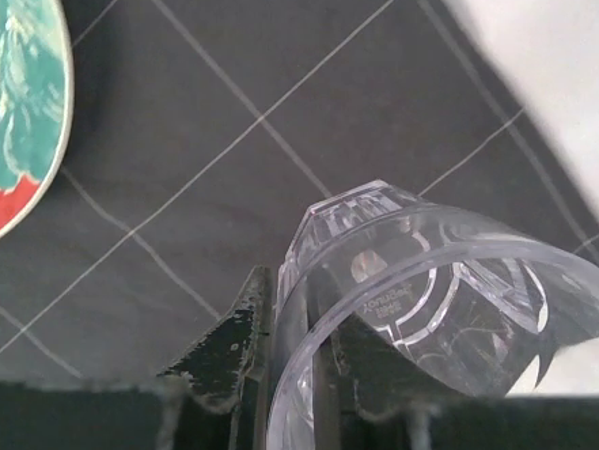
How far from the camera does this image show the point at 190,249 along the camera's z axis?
298 millimetres

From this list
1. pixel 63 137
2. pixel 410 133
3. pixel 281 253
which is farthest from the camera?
pixel 281 253

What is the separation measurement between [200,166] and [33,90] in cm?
8.7

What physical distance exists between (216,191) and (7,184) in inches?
4.09

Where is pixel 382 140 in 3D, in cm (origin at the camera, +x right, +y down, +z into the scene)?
(4.3, -4.4, 27.6)

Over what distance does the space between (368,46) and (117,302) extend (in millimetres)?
200

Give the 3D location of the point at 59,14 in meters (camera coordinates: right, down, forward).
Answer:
(-0.105, -0.092, 0.229)

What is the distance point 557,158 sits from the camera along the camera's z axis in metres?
0.28

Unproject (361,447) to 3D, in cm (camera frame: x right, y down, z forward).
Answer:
(0.6, 2.0, 4.9)

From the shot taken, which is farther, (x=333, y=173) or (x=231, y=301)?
(x=231, y=301)

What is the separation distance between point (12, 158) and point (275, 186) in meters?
0.13

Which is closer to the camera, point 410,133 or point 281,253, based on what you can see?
point 410,133

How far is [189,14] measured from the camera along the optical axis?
25.4 centimetres

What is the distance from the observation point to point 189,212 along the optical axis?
0.953 feet

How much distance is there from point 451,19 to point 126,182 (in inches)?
7.30

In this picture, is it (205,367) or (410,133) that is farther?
(410,133)

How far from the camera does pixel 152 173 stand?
0.926ft

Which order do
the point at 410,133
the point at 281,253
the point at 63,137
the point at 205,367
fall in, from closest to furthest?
the point at 205,367 < the point at 63,137 < the point at 410,133 < the point at 281,253

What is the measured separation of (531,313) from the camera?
0.16 m

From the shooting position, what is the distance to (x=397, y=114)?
0.890 ft

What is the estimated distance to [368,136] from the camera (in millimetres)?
275

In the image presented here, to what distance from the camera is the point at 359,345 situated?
0.09m

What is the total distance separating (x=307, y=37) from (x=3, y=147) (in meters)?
0.16
